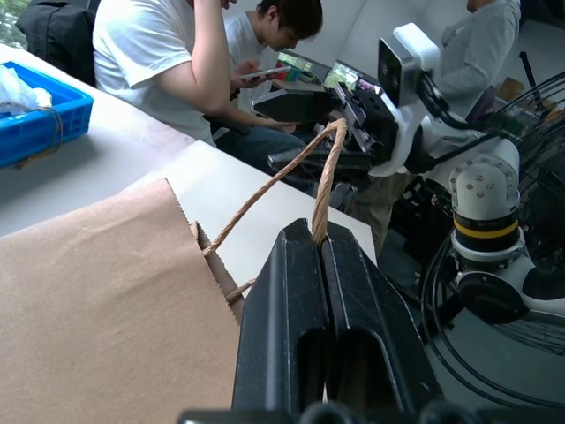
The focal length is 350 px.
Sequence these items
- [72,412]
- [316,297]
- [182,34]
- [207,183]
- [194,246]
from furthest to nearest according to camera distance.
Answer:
1. [182,34]
2. [207,183]
3. [194,246]
4. [72,412]
5. [316,297]

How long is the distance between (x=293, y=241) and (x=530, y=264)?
0.355 meters

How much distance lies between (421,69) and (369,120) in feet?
0.162

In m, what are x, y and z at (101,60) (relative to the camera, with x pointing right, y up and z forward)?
(-0.419, 0.351, 0.793)

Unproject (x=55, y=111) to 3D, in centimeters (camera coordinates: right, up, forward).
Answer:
(-27.4, 12.1, 41.3)

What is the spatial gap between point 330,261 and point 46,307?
0.380ft

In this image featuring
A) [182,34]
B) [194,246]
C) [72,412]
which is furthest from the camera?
[182,34]

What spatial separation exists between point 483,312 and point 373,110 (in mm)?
243

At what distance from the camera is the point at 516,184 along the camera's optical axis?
0.298 metres

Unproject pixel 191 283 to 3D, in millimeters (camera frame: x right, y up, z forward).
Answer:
(-36, -28, 138)

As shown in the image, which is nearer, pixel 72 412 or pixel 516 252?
pixel 72 412

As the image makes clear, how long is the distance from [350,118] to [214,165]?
1.263 ft

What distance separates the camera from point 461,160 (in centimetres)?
30.2

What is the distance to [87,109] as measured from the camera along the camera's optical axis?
0.485 meters

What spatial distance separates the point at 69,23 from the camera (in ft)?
2.540

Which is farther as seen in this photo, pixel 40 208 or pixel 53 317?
pixel 40 208

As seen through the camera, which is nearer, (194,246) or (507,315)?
(194,246)

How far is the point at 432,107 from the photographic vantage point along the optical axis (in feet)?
0.805

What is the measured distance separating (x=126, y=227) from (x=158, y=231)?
1.3cm

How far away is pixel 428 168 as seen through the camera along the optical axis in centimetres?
29.9

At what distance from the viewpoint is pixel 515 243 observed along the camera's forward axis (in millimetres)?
324

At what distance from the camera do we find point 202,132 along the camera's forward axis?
90.3 cm

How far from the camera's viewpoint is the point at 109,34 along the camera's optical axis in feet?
2.421
